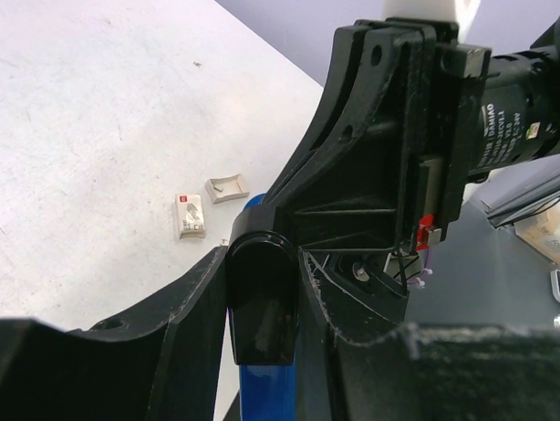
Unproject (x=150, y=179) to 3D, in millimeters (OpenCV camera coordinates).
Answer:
(-160, -38, 441)

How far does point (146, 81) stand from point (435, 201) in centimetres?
47.6

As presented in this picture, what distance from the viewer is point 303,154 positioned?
176mm

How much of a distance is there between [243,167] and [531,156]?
0.39 m

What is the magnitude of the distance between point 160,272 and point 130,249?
0.134 feet

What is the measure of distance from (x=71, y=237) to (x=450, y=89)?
369mm

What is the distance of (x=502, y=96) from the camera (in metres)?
0.16

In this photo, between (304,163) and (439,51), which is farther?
(304,163)

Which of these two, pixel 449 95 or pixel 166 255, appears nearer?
pixel 449 95

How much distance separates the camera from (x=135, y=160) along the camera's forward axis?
0.44m

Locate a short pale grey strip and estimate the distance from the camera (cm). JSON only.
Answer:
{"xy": [222, 187], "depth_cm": 48.0}

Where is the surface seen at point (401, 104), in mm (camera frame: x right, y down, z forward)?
(49, -42, 145)

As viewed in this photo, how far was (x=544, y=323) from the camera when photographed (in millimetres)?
665

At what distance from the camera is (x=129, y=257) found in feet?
1.26

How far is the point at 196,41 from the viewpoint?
610mm

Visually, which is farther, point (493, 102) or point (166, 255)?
point (166, 255)

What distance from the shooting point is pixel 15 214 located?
352 mm

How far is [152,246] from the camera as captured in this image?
0.40 m
